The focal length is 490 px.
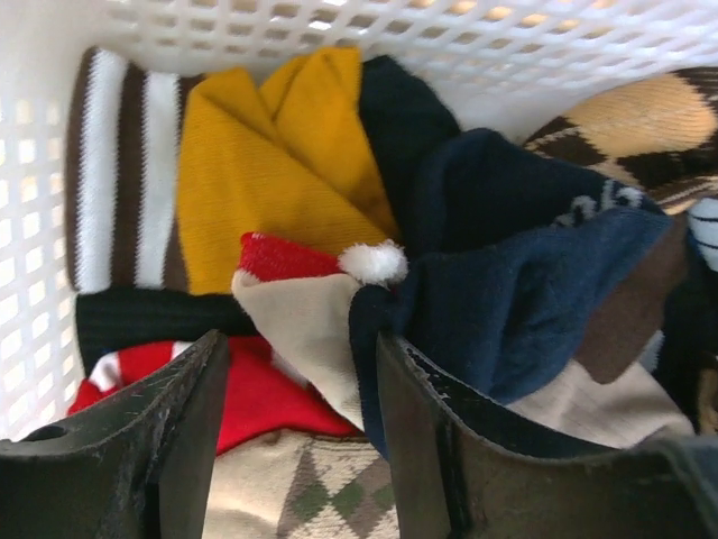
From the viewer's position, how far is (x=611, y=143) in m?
0.172

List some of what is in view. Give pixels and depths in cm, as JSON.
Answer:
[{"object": "mustard-yellow sock", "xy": [266, 180], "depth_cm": 14.7}]

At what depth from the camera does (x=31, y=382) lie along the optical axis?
0.136m

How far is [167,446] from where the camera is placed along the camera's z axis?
75mm

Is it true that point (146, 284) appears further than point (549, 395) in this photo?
No

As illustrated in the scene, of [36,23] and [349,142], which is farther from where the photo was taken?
[349,142]

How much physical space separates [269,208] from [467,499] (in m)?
0.106

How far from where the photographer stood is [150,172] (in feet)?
0.488

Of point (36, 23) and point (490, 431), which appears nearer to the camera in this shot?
point (490, 431)

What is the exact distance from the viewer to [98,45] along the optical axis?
5.15 inches

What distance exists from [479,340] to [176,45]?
117 millimetres

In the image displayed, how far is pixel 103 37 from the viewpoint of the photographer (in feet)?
0.421

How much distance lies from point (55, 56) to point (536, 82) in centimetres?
15.1

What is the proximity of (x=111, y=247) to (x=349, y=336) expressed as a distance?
0.079 m

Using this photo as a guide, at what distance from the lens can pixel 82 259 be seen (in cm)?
14.2

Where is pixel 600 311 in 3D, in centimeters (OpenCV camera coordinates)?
(8.5, 1.5, 17.8)

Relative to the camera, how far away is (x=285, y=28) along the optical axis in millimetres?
132

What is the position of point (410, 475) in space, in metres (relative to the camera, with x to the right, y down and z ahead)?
(0.010, 0.039, 0.093)
